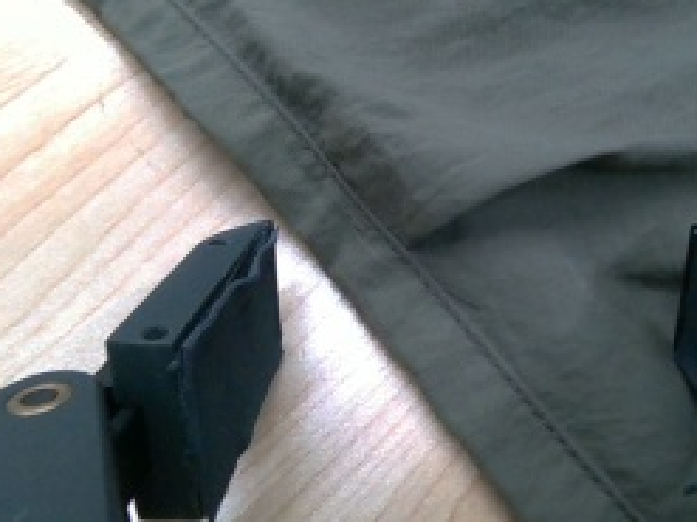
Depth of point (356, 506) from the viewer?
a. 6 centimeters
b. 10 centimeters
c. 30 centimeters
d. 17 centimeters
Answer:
b
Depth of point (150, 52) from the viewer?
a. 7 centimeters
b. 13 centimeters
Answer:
b
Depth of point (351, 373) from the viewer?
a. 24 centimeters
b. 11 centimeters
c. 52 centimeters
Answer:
b
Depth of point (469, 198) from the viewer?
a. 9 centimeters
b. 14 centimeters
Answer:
a
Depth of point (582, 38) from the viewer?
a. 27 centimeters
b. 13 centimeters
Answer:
b
